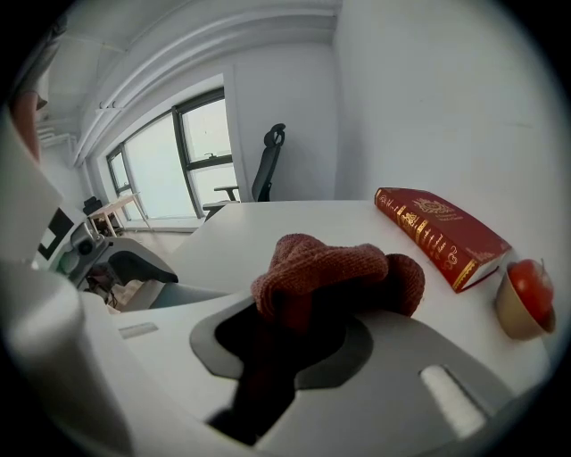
distance from camera to the spot at (240, 207)	38.8 cm
the spot at (220, 168) camera range	167.1 cm
the spot at (211, 198) z-depth	191.8 cm
the spot at (193, 165) depth beyond the spot at (372, 131)	110.9 cm
distance from the spot at (253, 236) to the spot at (193, 165)	210.4 cm
range to the spot at (253, 236)	25.1 cm
3D distance between the spot at (211, 198) and the spot at (220, 168)	52.0 cm
real distance the spot at (385, 200) to the spot at (240, 207)	38.4 cm
